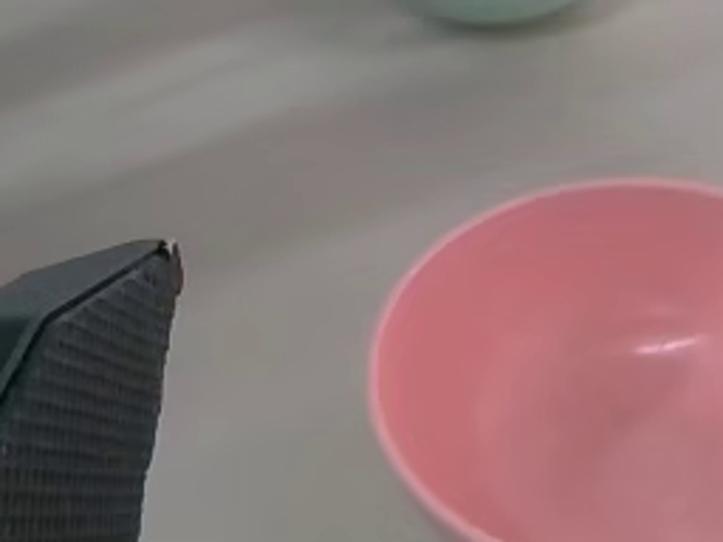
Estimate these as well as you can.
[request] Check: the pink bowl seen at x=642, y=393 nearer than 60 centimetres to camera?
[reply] Yep.
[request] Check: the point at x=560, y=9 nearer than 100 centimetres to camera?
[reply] Yep.
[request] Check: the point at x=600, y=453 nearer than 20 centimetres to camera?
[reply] Nope.
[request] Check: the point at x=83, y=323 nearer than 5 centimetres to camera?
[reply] Nope.
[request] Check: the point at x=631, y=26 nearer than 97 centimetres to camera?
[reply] Yep.
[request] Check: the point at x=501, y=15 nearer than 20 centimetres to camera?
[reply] Nope.
